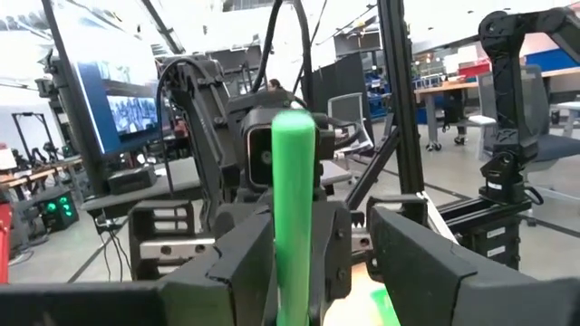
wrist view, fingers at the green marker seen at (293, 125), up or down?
up

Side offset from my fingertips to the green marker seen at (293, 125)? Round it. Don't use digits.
left one centimetre

